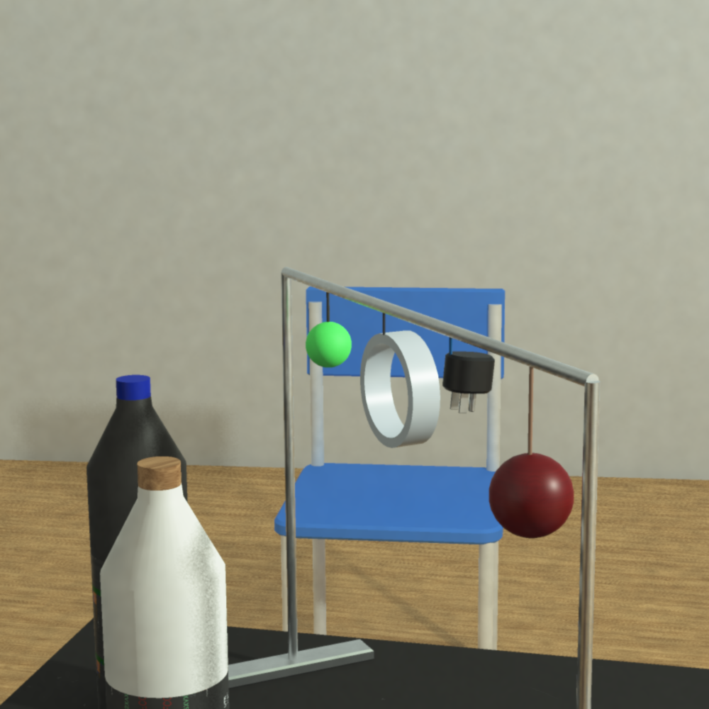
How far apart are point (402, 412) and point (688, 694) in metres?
3.27

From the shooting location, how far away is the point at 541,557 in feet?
12.61

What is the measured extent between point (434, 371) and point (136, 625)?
304 millimetres

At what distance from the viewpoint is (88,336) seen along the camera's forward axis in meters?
4.68

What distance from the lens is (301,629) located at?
3.38 metres

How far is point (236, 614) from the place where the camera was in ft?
11.39

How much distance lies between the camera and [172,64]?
445.8 centimetres

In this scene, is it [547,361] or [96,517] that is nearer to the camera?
[547,361]

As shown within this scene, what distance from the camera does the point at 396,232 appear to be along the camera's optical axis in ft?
14.69

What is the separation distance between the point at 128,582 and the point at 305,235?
3.58m

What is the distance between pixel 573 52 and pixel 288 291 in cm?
318.9

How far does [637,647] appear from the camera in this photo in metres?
3.26

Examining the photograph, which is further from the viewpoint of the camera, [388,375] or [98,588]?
[98,588]

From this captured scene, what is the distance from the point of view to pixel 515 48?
4.32 meters

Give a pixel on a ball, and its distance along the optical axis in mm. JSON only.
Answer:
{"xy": [328, 344], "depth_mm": 1216}

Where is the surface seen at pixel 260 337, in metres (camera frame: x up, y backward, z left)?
(0.056, -4.606, 0.303)

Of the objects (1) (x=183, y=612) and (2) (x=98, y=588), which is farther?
(2) (x=98, y=588)

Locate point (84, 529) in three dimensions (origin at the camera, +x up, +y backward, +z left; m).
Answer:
(-0.503, -4.101, 0.778)
